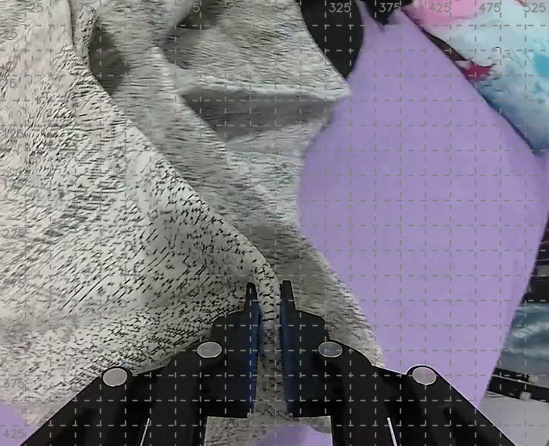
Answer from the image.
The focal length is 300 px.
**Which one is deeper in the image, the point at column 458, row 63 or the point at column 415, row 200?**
The point at column 458, row 63

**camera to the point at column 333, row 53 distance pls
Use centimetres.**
31.6 cm

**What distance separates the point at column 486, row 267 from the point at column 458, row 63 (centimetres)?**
40.9 cm

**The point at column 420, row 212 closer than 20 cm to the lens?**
No

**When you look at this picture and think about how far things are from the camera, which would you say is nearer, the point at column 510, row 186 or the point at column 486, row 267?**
The point at column 486, row 267

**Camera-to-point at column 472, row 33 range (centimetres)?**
42.0 cm

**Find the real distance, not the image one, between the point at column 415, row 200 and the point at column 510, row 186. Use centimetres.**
28.1 cm

